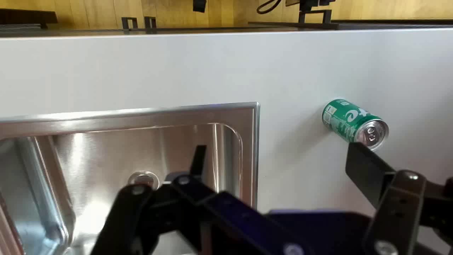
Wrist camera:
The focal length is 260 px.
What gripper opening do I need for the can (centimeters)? about 5.7 centimeters
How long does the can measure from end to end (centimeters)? about 10.8 centimeters
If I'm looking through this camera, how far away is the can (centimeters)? about 38.0 centimeters
